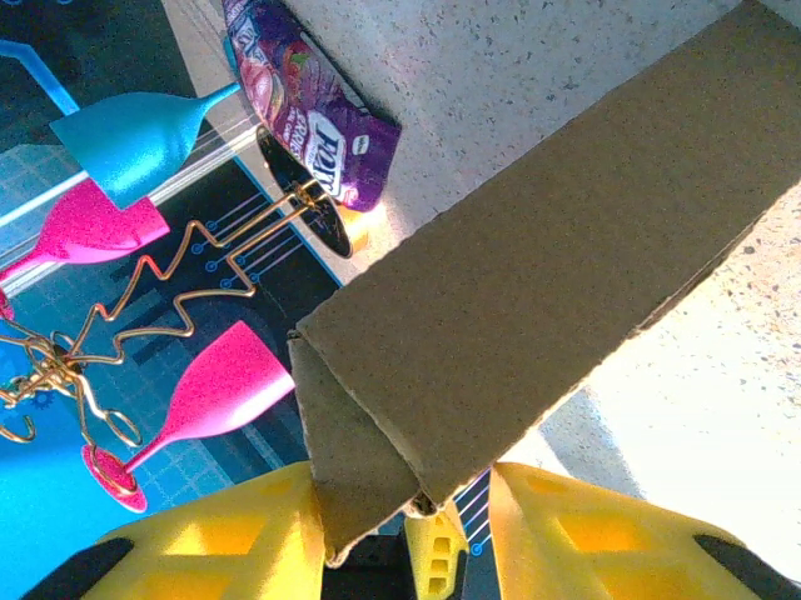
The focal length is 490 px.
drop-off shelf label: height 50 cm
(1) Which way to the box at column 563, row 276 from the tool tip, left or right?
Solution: Right, no doubt.
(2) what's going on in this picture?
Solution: a gripper with yellow fingers is holding a long piece of brown cardboard over a speckled surface, with colourful goblets on a gold wire rack and a purple snack pouch nearby.
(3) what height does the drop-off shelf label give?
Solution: 50 cm
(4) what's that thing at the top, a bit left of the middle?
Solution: it's a purple foil pouch with fox's branding and berries on it.
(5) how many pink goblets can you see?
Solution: two pink ones
